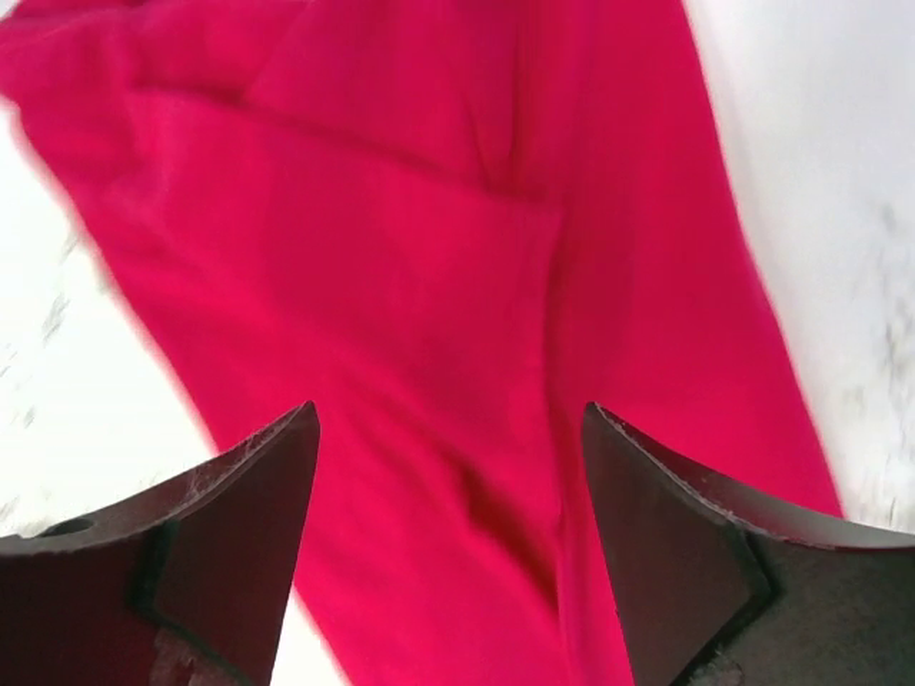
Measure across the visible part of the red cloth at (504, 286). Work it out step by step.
True size ≈ 22.4 cm
Edges: (186, 386), (734, 214)
Apparent size = √((734 - 186)² + (386 - 214)²) = 574 px
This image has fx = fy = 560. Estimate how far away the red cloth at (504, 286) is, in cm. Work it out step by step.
Distance from the camera = focal length × true size / apparent size = 560 × 22.4 / 574 = 21.9 cm
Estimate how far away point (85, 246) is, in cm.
23.0
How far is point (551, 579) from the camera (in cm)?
23.0
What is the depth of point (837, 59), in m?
0.188
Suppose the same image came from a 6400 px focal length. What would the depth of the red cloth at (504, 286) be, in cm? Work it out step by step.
Distance from the camera = focal length × true size / apparent size = 6400 × 22.4 / 574 = 249.8 cm
